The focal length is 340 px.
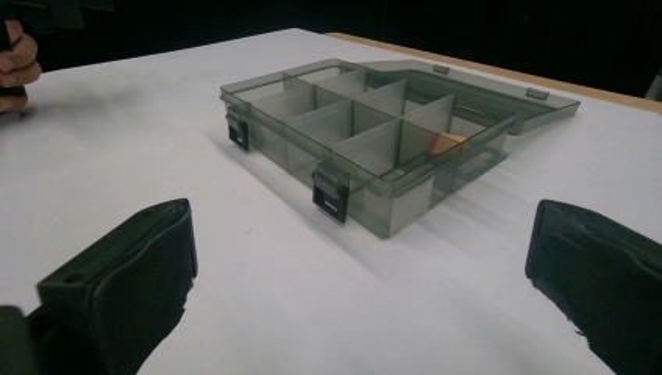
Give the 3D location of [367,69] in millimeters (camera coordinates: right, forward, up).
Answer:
(35, 322, 112)

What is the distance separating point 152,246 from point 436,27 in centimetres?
161.3

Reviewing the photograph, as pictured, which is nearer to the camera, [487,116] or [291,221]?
[291,221]

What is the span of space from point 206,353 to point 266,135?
0.16 m

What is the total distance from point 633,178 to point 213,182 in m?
0.30

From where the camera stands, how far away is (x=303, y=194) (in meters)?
0.23

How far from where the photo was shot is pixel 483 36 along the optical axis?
54.93 inches

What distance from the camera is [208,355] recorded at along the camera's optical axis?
141 millimetres

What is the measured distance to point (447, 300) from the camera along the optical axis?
0.527 feet

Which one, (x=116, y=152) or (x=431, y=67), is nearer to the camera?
(x=116, y=152)

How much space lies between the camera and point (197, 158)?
10.90 inches

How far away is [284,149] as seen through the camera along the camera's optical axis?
0.24 m

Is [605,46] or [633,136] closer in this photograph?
[633,136]

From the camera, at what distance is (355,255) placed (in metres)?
0.18

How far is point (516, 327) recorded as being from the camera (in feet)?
0.49

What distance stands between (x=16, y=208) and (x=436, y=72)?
1.380 ft

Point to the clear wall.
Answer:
[427,125]

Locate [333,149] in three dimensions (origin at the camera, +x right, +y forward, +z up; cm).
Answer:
(0.2, 20.1, 2.2)
